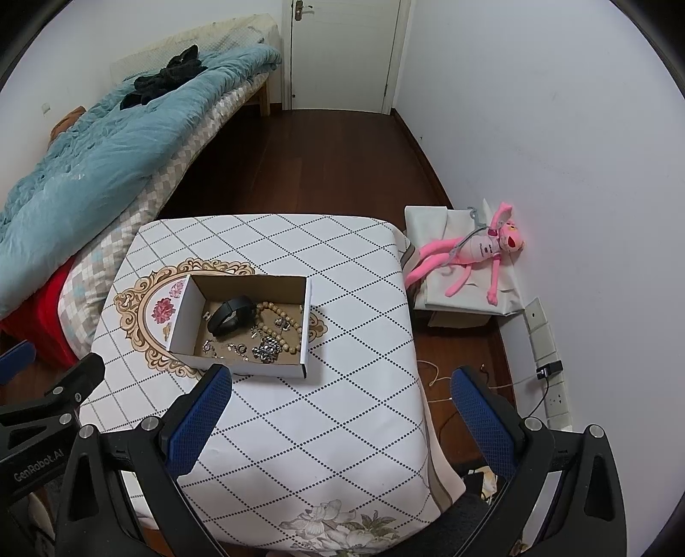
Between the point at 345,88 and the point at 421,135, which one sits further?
the point at 345,88

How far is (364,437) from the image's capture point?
0.303 metres

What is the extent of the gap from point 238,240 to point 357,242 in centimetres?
22.2

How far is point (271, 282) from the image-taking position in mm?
351

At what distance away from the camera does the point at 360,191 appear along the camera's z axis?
4.156 feet

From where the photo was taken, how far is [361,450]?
0.294m

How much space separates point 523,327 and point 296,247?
2.311ft

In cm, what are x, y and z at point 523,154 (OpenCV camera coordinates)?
(56.6, -42.3, 58.9)

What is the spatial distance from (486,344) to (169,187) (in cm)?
116.2

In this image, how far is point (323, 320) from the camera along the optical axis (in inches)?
15.31

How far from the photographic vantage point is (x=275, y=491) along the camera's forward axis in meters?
0.254

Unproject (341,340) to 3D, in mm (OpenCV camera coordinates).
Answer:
(0, 71, 374)

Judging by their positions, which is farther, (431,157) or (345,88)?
(345,88)

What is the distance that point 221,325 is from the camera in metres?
0.358

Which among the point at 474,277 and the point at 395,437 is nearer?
the point at 395,437

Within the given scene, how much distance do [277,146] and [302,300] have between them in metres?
1.471

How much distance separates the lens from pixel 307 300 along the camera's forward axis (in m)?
0.324
